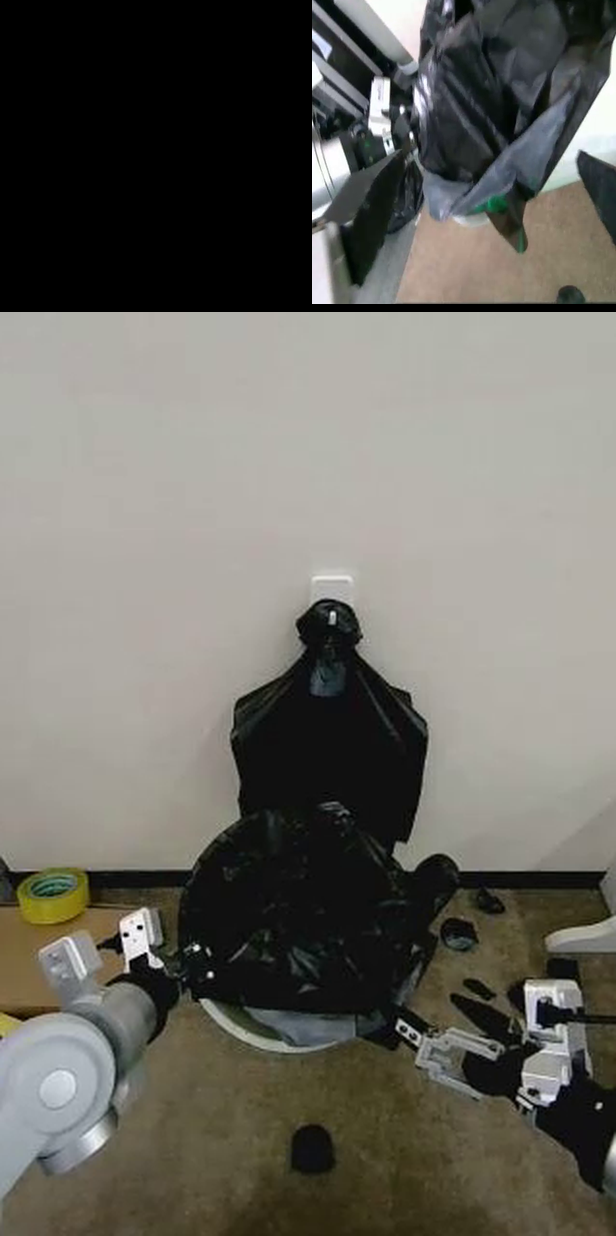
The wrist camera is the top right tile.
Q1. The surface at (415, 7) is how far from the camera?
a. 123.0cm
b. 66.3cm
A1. b. 66.3cm

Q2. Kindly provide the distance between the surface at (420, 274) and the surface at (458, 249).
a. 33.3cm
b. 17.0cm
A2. b. 17.0cm

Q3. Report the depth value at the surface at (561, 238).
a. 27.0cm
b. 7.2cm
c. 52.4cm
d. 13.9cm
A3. c. 52.4cm

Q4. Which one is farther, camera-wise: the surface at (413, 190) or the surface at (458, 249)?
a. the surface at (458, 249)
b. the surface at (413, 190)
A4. b. the surface at (413, 190)

